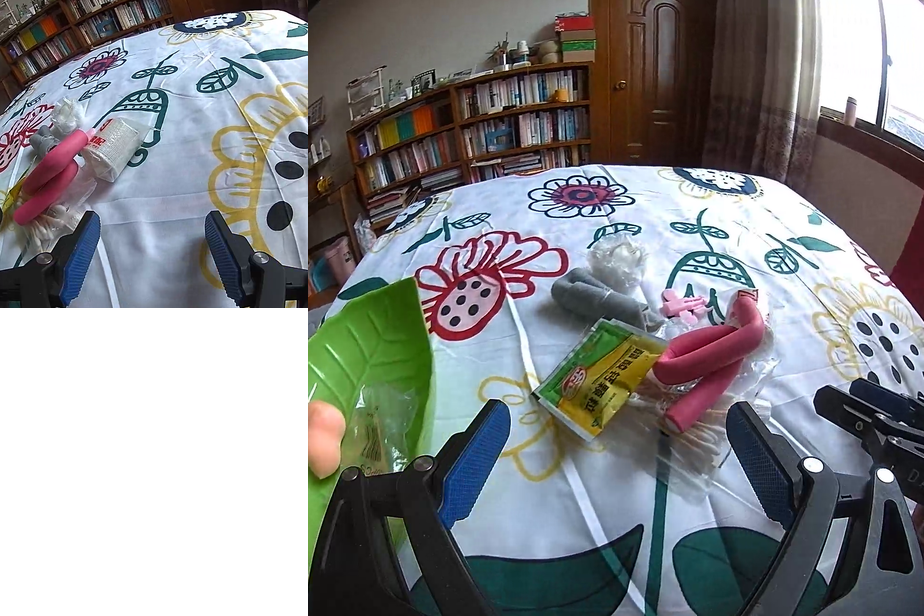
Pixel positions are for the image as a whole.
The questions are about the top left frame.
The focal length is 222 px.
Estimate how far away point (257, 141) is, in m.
0.158
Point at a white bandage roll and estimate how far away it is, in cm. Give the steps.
Pixel: (113, 152)
Edge pixels: (95, 132), (131, 158)
Span in pixels = sqrt((131 - 95)**2 + (158 - 132)**2) = 44 px
Real span ~ 3.6 cm
Distance = focal length * real span / span in pixels = 222 * 3.6 / 44 = 18.2 cm
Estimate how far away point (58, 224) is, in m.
0.157
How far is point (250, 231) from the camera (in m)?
0.117
